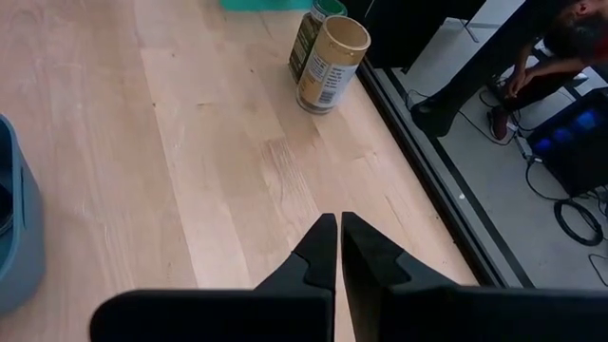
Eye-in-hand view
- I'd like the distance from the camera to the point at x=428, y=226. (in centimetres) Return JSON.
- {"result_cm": 38.3}
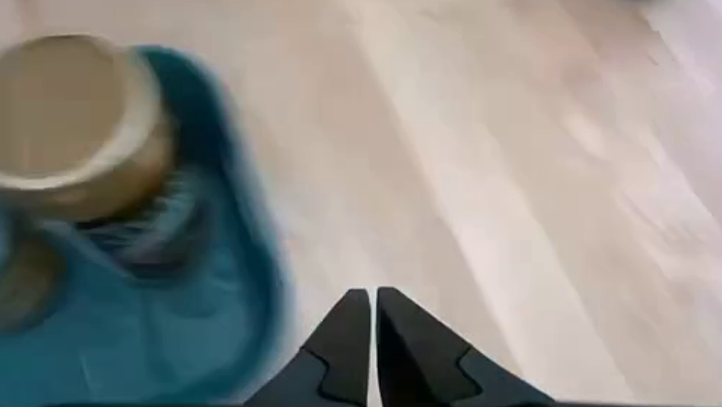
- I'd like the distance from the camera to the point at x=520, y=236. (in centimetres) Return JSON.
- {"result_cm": 25.9}
